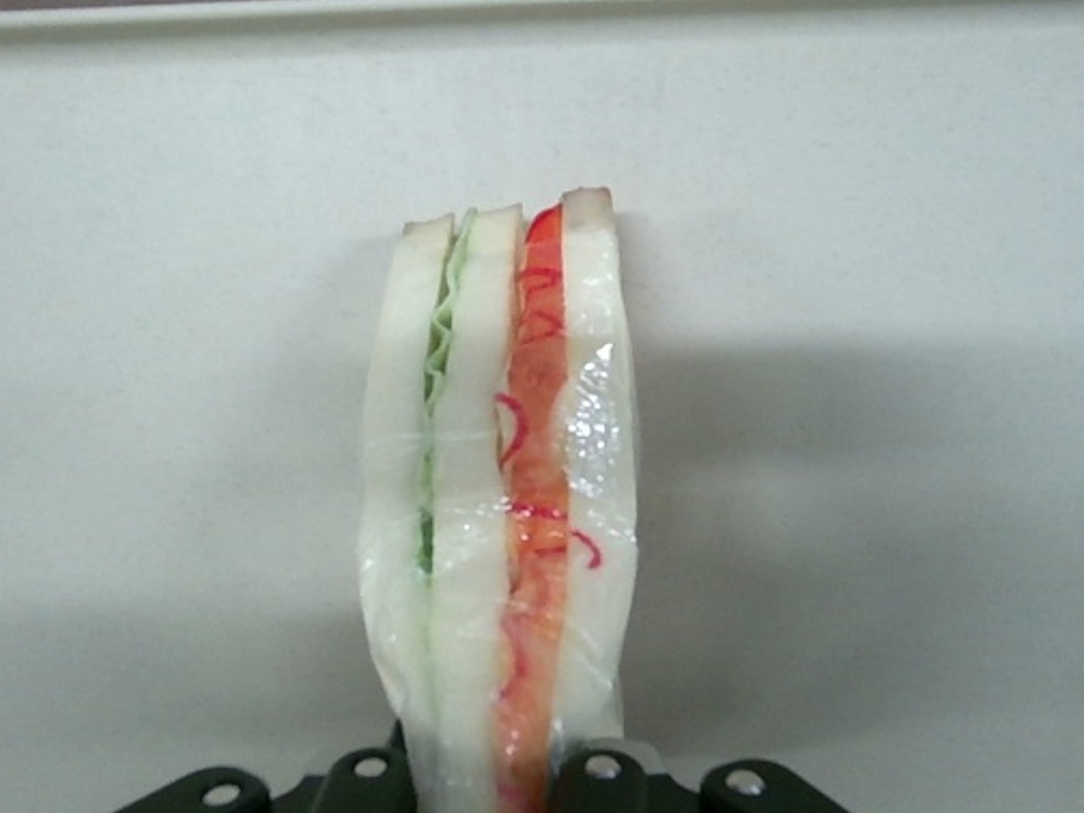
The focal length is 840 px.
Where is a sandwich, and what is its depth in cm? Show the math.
Pixel: (500, 530)
Opposite edges: (357, 564), (635, 560)
Size in pixels = √((635 − 357)² + (564 − 560)²) = 278 px
Actual size ≈ 4.7 cm
Distance from the camera = focal length × actual size ÷ size in pixels = 840 × 4.7 ÷ 278 = 14.2 cm
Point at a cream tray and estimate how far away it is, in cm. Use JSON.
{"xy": [897, 338], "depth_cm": 21.6}
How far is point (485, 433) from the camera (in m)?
0.148
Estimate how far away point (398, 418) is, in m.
0.153
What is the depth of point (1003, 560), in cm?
23.1
